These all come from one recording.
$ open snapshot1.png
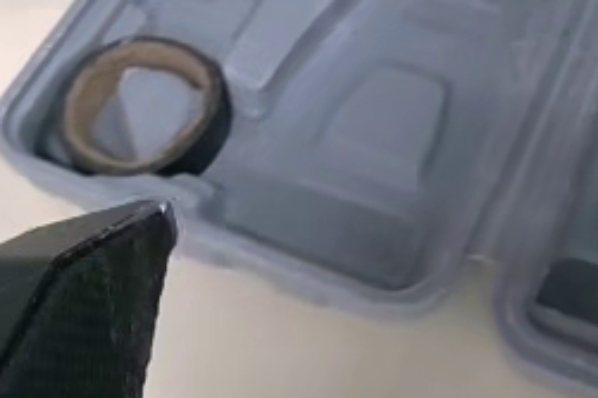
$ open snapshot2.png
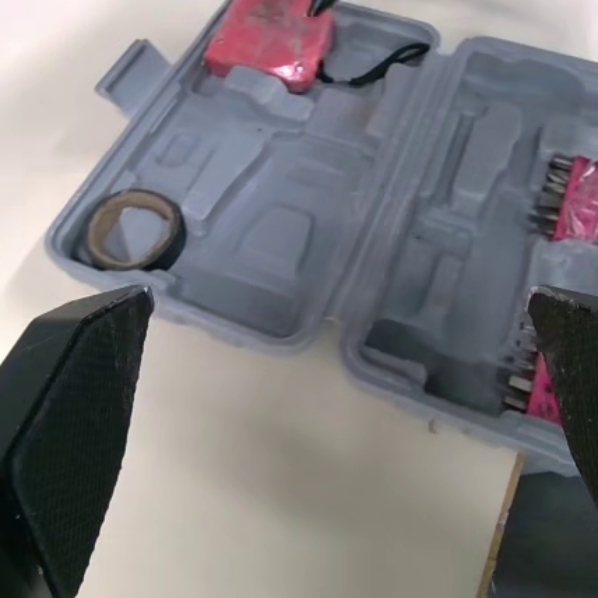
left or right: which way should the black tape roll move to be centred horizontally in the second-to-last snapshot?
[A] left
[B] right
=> [B] right
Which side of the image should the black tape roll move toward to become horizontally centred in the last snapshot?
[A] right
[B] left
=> [A] right
